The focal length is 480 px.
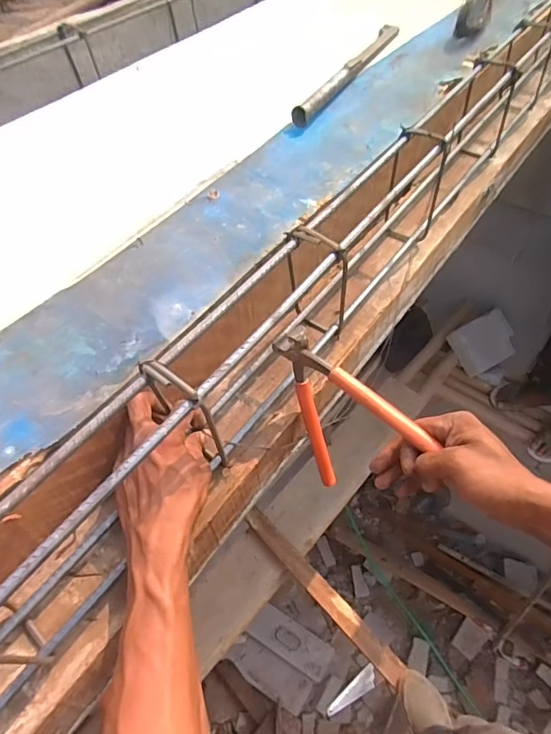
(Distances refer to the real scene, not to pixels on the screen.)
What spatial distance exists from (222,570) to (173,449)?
46.11 inches

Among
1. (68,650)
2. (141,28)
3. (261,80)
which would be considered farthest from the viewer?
(141,28)

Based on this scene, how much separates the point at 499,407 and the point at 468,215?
116.8cm

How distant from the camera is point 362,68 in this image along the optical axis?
0.82 metres

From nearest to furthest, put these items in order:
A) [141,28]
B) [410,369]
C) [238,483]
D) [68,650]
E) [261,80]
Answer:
[68,650] < [238,483] < [261,80] < [141,28] < [410,369]

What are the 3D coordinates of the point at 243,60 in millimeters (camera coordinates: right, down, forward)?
(-57, -554, 869)

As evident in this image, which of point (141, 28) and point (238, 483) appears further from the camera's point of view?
point (141, 28)

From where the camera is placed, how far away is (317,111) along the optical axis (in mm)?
728

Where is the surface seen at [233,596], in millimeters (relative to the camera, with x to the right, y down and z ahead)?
(-126, 679, 1419)

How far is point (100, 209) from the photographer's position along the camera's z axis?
80.6 centimetres

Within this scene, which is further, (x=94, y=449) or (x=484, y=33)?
(x=484, y=33)

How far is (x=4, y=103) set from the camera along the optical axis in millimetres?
813

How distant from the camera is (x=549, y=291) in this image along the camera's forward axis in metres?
1.70

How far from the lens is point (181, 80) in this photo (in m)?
0.85

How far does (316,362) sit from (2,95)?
749 mm

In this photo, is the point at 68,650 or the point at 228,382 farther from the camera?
the point at 228,382

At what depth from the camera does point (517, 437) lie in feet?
5.74

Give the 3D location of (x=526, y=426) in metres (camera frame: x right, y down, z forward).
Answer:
(0.905, 0.215, 1.730)

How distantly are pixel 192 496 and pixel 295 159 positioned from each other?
486mm

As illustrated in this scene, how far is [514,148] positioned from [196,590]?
54.64 inches

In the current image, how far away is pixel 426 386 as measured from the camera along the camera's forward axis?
180.3 centimetres

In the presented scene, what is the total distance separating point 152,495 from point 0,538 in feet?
0.46

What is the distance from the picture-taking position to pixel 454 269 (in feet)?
6.24
